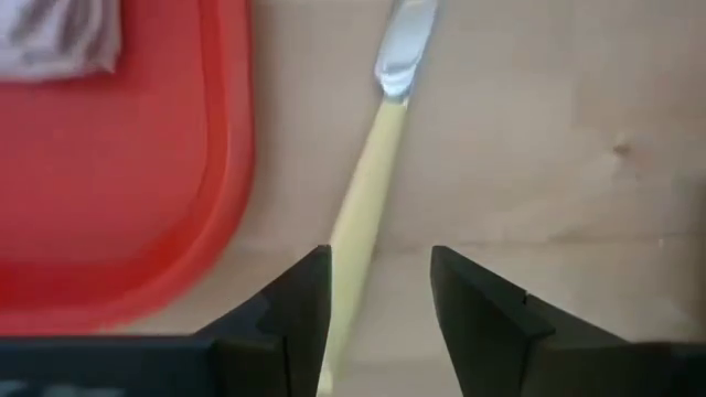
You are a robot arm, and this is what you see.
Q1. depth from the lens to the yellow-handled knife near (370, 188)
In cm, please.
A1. 13.1cm

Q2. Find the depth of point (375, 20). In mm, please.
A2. 131mm

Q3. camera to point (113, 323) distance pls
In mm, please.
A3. 122mm

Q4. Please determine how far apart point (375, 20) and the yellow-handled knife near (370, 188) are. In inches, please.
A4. 2.4in

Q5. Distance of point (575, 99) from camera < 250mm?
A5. Yes

